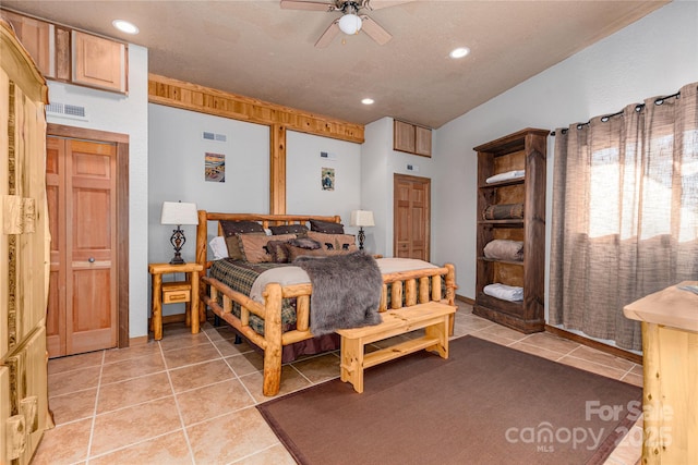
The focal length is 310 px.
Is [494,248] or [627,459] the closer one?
[627,459]

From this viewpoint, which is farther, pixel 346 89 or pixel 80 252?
pixel 346 89

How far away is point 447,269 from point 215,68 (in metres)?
3.33

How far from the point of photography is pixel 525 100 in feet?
12.7

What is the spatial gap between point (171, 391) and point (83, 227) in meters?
1.76

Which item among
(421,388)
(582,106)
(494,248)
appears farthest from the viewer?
(494,248)

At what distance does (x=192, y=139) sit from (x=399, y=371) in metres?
3.59

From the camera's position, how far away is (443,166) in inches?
210

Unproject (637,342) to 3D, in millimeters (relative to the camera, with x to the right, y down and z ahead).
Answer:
(2460, 939, 2672)

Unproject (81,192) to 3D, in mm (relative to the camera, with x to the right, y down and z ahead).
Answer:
(-2417, -364, 2828)

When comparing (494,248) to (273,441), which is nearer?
(273,441)

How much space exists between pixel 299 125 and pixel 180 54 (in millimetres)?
1824

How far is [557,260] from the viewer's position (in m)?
3.39

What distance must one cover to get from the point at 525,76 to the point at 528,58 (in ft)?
1.51

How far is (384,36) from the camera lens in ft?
8.15

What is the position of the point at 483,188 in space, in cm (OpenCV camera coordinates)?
(182, -59, 424)

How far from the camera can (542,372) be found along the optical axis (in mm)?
2508

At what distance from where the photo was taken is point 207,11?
2531 millimetres

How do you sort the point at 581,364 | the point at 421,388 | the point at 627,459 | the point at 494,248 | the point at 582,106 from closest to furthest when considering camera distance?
the point at 627,459 < the point at 421,388 < the point at 581,364 < the point at 582,106 < the point at 494,248

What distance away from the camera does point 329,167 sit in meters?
5.11

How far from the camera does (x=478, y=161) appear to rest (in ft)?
14.0

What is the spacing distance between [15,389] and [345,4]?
2.89 m

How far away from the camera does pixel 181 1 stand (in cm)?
243
